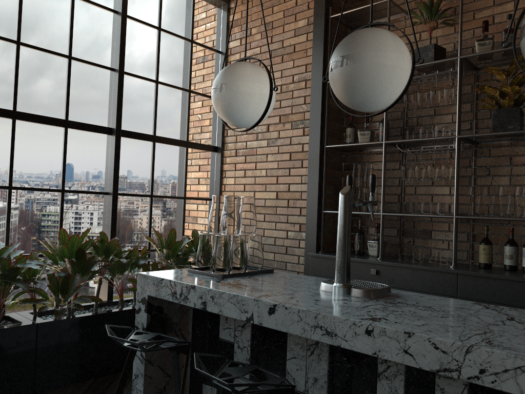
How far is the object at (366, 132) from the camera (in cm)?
389.6
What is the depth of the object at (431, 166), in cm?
341.7
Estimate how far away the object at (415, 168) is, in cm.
367.9
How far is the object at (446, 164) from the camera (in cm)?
334.8
